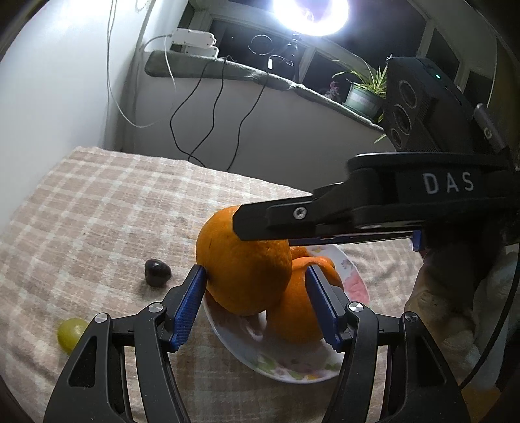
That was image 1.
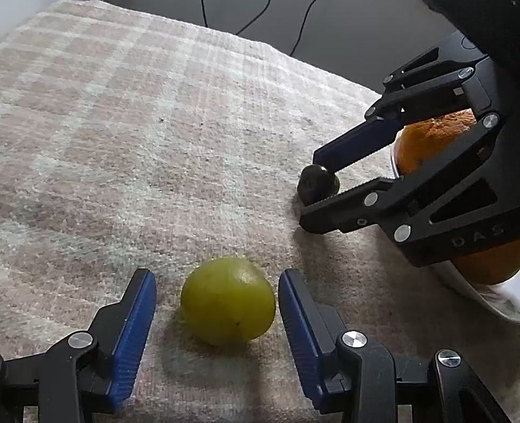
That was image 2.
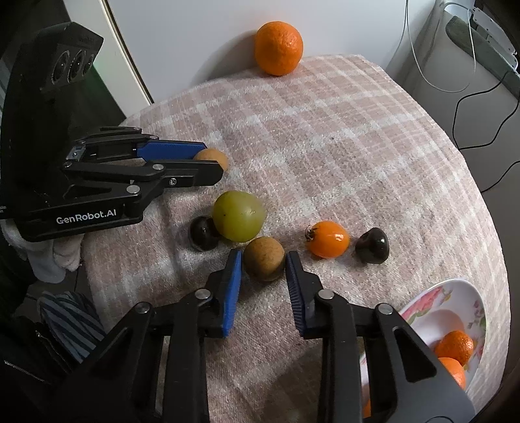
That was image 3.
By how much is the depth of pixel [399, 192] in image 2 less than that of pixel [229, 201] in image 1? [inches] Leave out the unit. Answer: 6.4
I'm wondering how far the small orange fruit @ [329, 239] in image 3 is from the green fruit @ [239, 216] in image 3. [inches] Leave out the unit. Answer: 2.2
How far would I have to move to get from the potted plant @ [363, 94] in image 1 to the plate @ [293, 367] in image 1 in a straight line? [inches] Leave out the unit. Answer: 30.8
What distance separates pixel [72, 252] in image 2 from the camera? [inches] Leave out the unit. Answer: 4.5
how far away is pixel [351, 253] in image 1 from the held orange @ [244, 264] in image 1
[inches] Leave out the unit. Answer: 9.7
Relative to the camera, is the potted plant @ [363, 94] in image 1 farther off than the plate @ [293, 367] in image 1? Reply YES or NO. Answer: YES
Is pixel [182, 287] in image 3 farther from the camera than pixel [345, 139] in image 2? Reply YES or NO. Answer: NO
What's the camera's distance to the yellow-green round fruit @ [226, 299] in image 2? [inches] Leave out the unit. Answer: 4.1
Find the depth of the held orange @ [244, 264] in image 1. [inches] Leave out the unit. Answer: 4.1
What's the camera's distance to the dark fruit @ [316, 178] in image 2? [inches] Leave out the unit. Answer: 7.3
